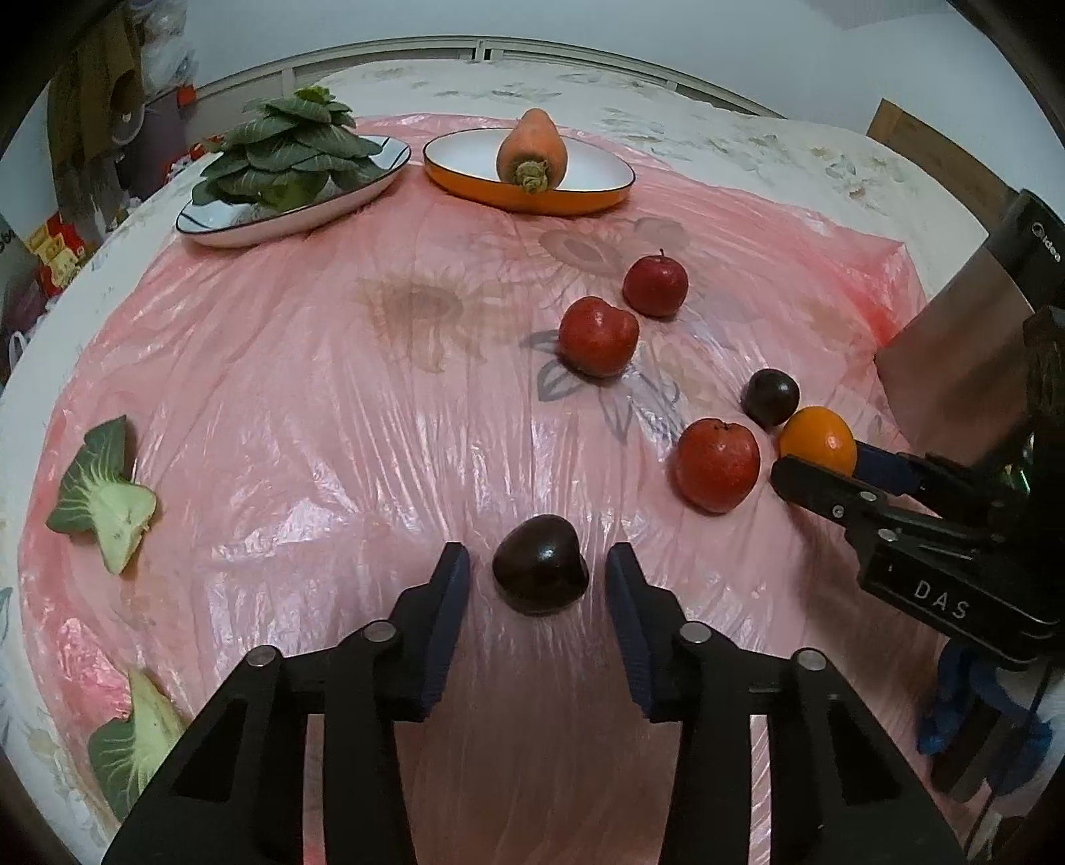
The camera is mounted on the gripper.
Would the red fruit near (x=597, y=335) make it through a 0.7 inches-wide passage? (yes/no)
no
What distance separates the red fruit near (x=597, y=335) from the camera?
6.0 inches
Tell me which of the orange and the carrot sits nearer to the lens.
the orange
